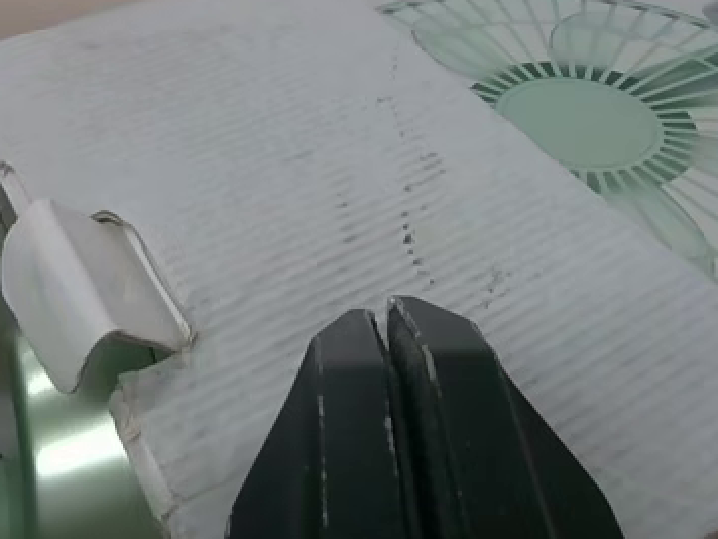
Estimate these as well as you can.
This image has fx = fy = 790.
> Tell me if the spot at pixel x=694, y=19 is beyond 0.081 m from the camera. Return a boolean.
True
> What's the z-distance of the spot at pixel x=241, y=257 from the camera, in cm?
It's about 12.0 cm away.
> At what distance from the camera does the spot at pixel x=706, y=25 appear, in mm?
181 mm.
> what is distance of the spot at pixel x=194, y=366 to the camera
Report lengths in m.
Roughly 0.105 m from the viewpoint.
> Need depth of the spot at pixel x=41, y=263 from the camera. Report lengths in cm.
10.9 cm from the camera.
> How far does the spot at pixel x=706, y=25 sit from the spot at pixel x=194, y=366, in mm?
Somewhere around 142 mm.
